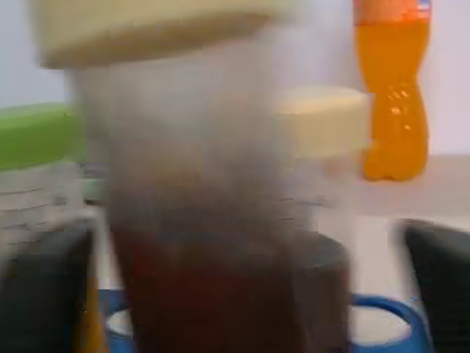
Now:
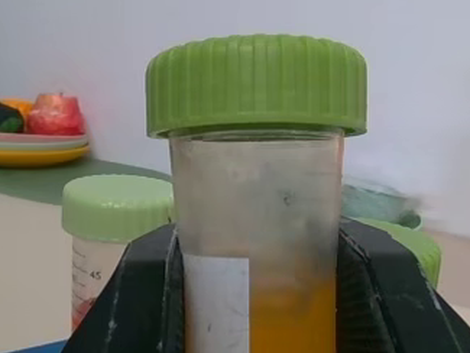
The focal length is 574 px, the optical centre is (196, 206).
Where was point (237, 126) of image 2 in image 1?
moved
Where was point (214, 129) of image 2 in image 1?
moved
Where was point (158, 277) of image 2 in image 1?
on the gripper
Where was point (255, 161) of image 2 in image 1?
moved
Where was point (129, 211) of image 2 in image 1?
out of view
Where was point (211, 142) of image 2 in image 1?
moved
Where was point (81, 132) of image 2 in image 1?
out of view
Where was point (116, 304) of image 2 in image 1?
on the gripper
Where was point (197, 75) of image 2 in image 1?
moved
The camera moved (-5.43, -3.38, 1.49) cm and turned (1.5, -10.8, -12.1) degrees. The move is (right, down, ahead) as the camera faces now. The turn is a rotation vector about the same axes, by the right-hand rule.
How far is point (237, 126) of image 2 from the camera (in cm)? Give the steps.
Same point in image 1: it moved, so can't triangulate
Depth ≈ 7.6 cm
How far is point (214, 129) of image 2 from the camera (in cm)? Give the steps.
Same point in image 1: it moved, so can't triangulate
Depth ≈ 7.7 cm
